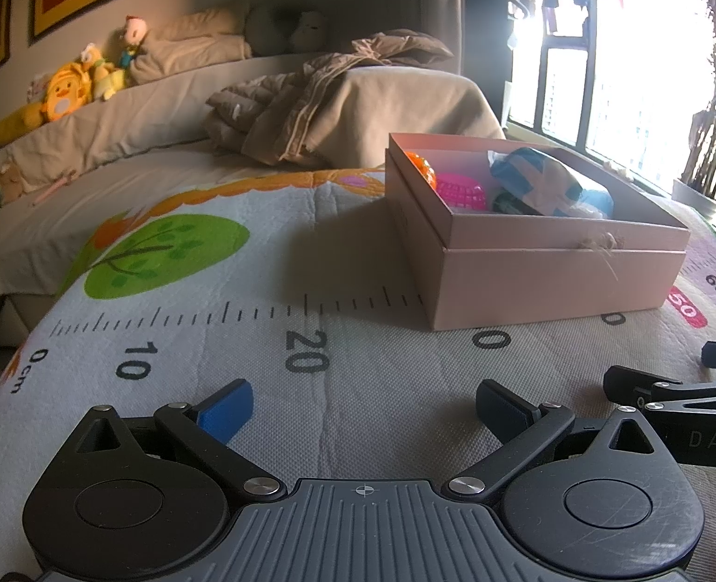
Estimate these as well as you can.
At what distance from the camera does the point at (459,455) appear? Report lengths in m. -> Approximately 0.126m
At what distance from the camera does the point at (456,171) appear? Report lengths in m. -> Approximately 0.317m
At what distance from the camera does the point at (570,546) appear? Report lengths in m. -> Approximately 0.037m
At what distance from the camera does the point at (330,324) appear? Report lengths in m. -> Approximately 0.192m
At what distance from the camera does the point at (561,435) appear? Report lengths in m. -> Approximately 0.073m
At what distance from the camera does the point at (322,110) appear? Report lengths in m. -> Approximately 0.561m
